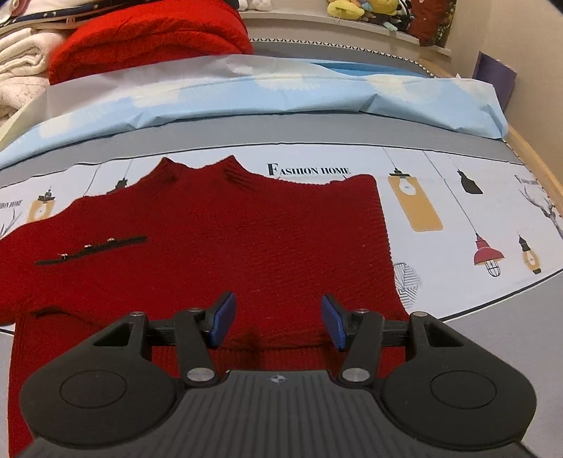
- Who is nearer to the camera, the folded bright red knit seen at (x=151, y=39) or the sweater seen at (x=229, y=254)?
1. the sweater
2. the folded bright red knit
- 1. the sweater
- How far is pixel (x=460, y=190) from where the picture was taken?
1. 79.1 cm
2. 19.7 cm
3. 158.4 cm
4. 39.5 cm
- 4. 39.5 cm
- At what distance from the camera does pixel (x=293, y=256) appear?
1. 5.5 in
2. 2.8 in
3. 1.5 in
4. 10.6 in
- 4. 10.6 in
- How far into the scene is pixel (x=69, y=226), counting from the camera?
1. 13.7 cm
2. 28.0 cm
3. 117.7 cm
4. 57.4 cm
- 2. 28.0 cm
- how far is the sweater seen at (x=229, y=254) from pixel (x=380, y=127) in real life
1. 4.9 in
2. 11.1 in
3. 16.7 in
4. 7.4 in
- 3. 16.7 in
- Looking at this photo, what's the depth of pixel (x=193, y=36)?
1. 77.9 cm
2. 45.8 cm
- 2. 45.8 cm
